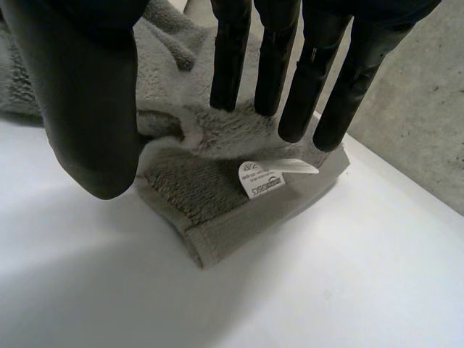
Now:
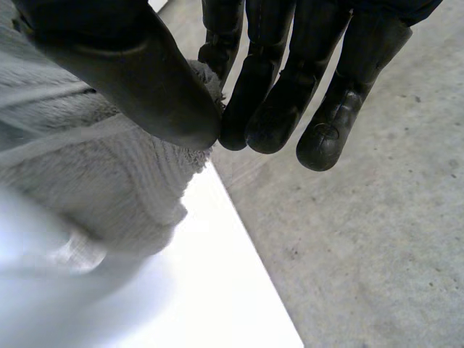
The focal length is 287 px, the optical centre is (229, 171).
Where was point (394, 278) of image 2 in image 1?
out of view
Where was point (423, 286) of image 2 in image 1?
out of view
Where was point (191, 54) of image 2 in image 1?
hidden
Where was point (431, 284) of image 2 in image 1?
out of view
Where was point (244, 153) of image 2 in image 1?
hidden
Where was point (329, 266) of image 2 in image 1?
out of view
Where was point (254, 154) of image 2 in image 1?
hidden
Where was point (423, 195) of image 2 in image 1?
out of view
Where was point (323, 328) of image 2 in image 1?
out of view
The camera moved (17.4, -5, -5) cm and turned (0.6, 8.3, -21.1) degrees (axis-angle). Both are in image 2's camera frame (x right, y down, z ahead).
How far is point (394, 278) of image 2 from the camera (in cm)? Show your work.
Same point in image 1: out of view, so can't triangulate
Estimated depth ~ 50.6 cm
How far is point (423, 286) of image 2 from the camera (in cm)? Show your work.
Same point in image 1: out of view, so can't triangulate
Estimated depth ~ 48.4 cm
